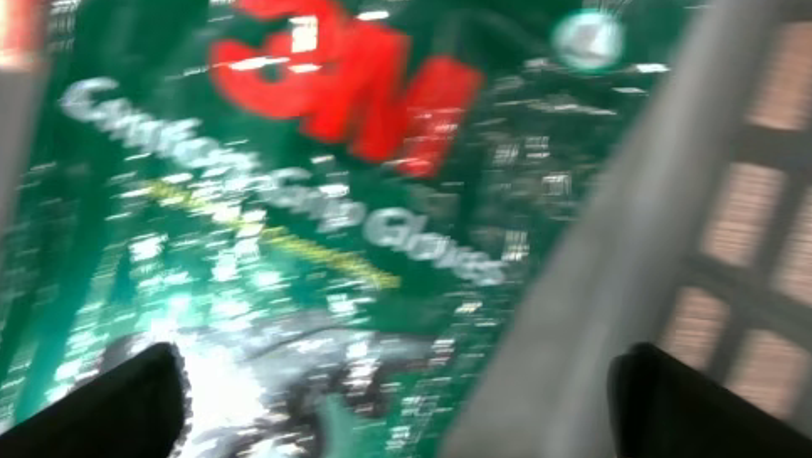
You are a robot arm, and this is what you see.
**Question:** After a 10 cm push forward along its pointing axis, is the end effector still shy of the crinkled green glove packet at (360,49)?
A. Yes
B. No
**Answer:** B. No

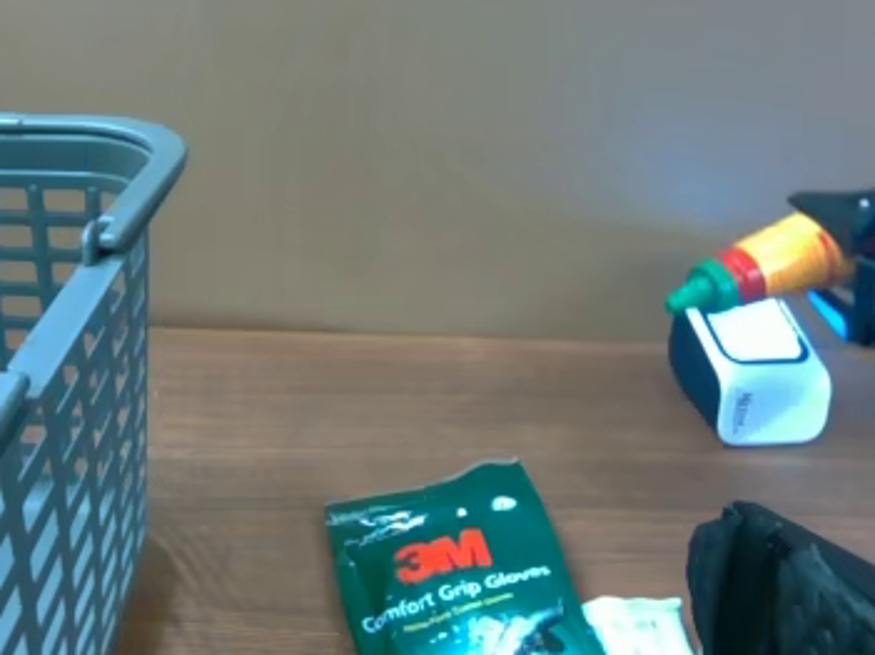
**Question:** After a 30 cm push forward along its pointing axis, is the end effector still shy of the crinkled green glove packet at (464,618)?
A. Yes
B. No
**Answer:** B. No

